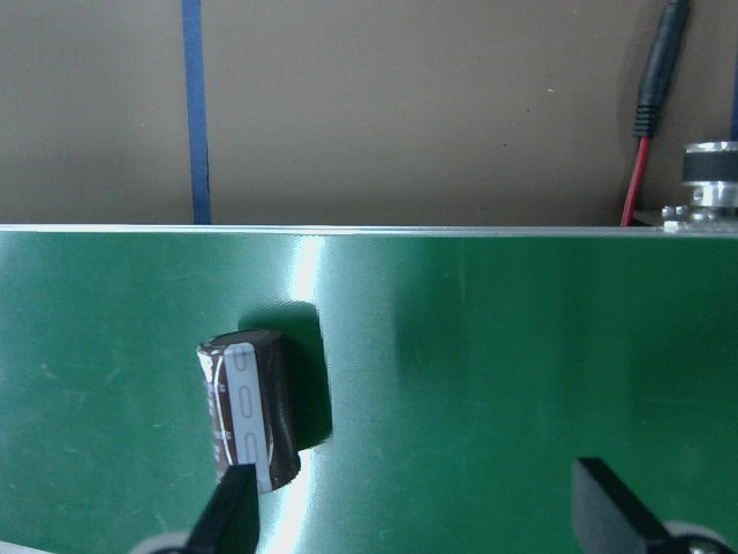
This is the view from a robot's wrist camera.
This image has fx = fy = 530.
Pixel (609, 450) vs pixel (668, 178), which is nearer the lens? That's pixel (609, 450).
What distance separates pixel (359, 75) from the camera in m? The camera is 0.244 meters from pixel (359, 75).
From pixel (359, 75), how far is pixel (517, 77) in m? Just about 0.070 meters.
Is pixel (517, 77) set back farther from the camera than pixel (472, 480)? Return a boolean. True
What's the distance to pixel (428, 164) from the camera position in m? 0.241 meters from the camera.
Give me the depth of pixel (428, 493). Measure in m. That's 0.194 meters.
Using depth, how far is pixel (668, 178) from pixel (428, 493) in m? About 0.156 meters, straight-line.
